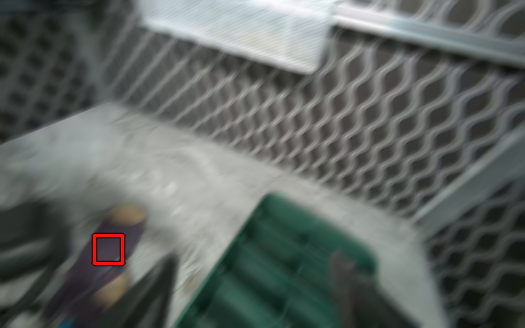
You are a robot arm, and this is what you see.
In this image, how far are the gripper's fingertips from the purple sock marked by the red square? roughly 0.386 m
